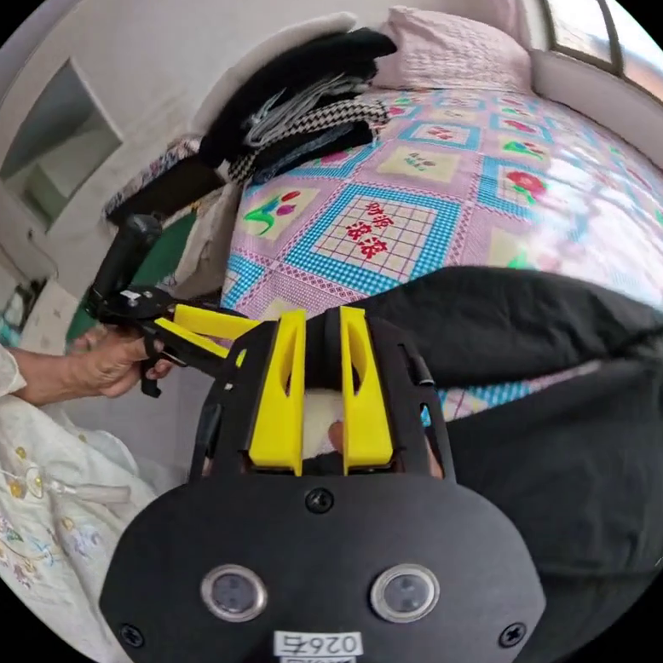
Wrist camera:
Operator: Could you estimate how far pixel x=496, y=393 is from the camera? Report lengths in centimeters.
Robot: 30.1
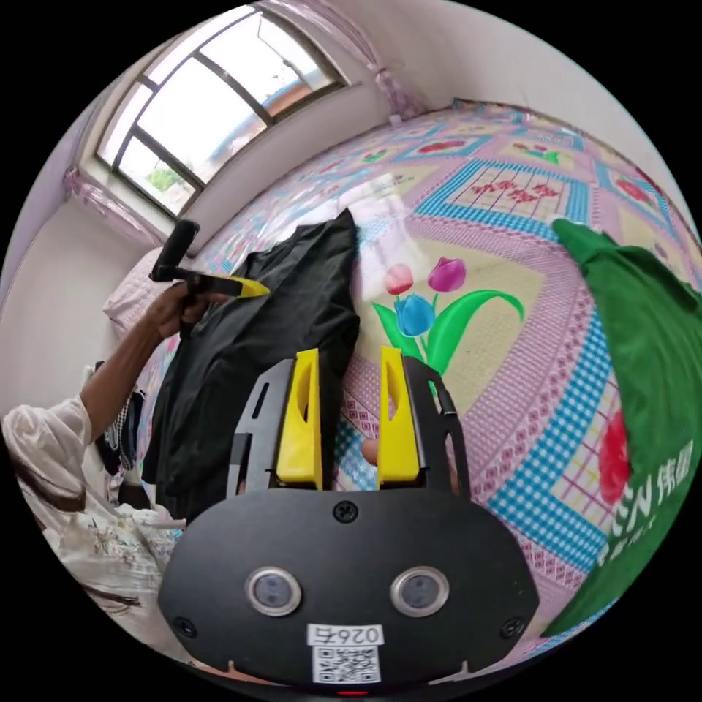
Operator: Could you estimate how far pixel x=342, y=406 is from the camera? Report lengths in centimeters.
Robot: 29.1
